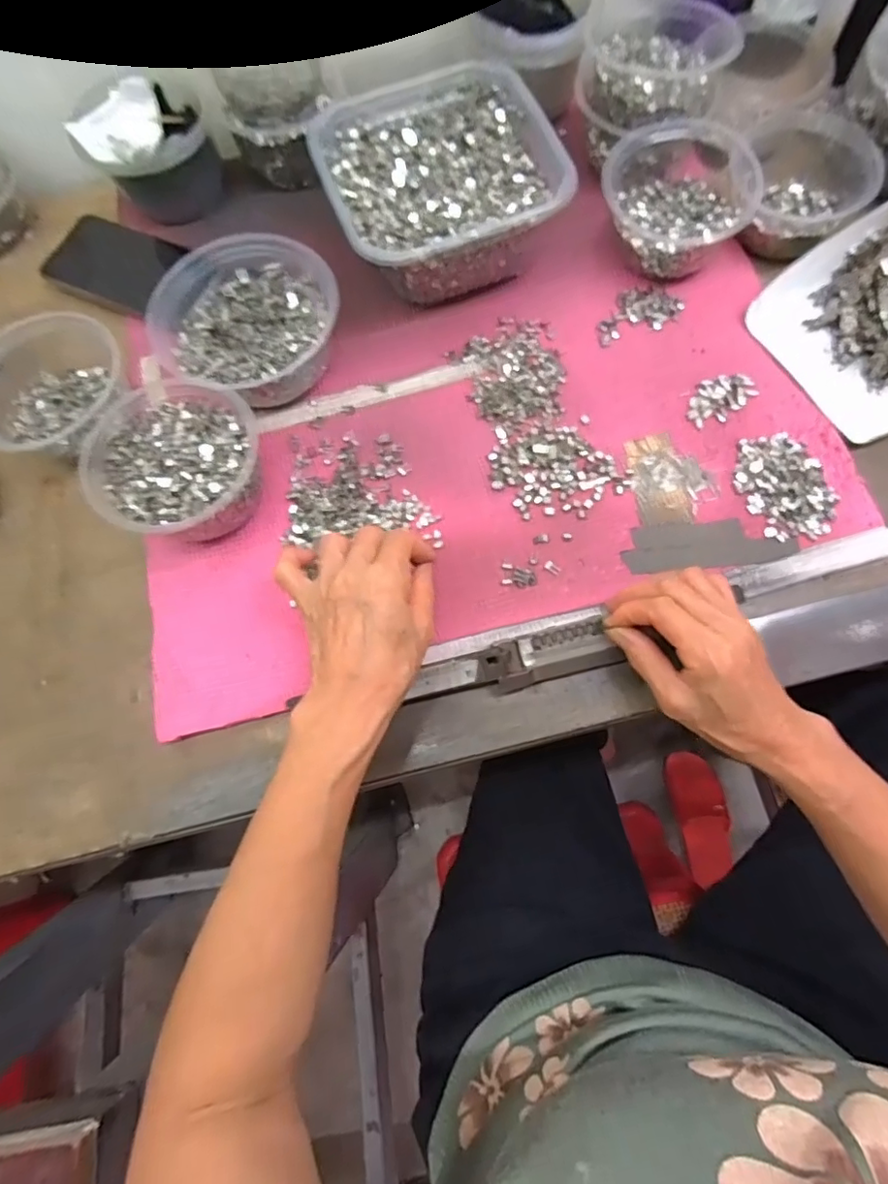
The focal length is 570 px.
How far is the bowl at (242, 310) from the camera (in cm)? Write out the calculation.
Edge pixels: (144, 317), (337, 317)
Physical size ≈ 15.1 cm
Size in pixels = 337 − 144 = 193 px
Distance from the camera = focal length × physical size / size in pixels = 570 × 15.1 / 193 = 44.6 cm
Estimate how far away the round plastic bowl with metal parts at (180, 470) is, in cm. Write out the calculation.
Edge pixels: (78, 462), (260, 464)
Physical size ≈ 13.2 cm
Size in pixels = √((260 − 78)² + (464 − 462)²) = 182 px
Distance from the camera = focal length × physical size / size in pixels = 570 × 13.2 / 182 = 41.3 cm
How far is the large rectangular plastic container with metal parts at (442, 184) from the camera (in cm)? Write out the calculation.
Edge pixels: (340, 228), (563, 143)
Physical size ≈ 19.6 cm
Size in pixels = √((563 − 340)² + (228 − 143)²) = 239 px
Distance from the camera = focal length × physical size / size in pixels = 570 × 19.6 / 239 = 46.7 cm
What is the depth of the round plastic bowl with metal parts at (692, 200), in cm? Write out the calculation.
Edge pixels: (601, 190), (763, 190)
Physical size ≈ 13.1 cm
Size in pixels = 763 − 601 = 162 px
Distance from the camera = focal length × physical size / size in pixels = 570 × 13.1 / 162 = 46.1 cm
